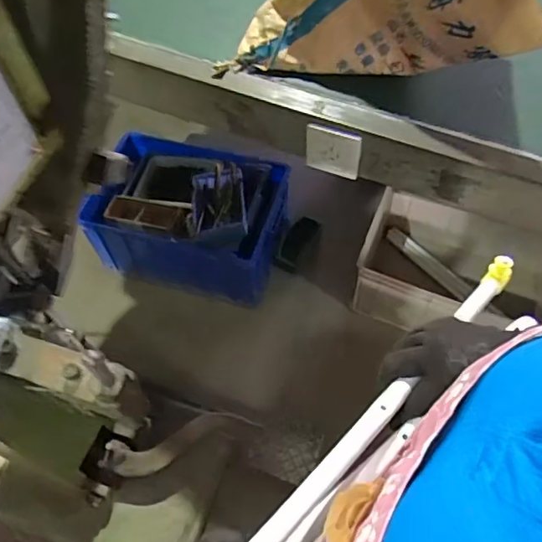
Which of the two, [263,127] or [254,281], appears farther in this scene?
[254,281]

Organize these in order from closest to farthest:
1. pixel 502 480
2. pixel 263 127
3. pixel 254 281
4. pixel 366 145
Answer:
pixel 502 480, pixel 366 145, pixel 263 127, pixel 254 281

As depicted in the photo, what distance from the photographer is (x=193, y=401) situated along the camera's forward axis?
5.234 ft

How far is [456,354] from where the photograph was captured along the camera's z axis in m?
0.424

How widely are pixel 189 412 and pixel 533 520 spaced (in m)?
1.322

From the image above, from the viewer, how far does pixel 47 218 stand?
0.366 metres

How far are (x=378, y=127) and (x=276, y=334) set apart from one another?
0.958 meters

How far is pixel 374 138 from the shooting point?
0.832 metres

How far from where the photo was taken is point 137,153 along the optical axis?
1.835 meters

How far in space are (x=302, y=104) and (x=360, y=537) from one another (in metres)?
0.724

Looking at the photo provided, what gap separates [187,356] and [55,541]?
0.575 m

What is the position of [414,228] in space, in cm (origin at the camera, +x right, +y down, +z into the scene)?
(48.1, -14.3, 183.2)

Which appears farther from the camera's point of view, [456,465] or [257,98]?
[257,98]

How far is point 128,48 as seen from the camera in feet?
3.142

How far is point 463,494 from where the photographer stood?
0.787 ft

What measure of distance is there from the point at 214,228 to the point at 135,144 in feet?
1.749

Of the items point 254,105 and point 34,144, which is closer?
point 34,144

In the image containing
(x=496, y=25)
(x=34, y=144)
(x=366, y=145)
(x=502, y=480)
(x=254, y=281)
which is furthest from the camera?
(x=254, y=281)

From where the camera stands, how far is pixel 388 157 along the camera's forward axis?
852 mm

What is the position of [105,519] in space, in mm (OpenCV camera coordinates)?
(-385, 580, 1273)

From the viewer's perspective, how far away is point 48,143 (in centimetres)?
30.0

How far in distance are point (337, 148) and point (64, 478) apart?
941 mm

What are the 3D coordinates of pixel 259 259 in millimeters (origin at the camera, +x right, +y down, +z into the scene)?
(-37, -37, 1705)
